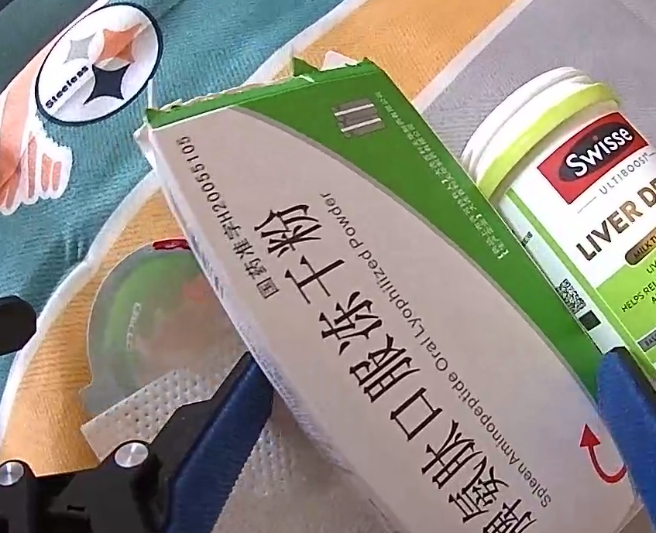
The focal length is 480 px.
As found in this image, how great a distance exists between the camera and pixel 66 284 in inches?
5.72

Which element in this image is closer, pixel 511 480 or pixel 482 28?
pixel 511 480

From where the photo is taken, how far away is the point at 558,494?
9.1 cm

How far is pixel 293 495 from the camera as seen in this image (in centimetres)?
12.7

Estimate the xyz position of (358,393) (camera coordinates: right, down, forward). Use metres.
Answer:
(0.005, 0.024, 0.089)

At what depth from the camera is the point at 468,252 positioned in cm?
10.5

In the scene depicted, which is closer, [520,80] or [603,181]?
[603,181]

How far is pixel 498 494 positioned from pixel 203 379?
0.074m

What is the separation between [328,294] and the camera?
0.094 meters

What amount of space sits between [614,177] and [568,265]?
0.025m

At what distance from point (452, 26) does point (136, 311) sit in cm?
15.4

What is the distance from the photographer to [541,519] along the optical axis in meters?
0.088

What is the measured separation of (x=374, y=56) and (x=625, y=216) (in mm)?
111

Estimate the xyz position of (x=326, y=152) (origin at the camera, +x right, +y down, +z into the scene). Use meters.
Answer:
(-0.001, -0.025, 0.104)

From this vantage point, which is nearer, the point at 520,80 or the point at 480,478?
the point at 480,478

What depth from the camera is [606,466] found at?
95 mm

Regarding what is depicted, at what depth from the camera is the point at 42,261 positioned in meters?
0.147
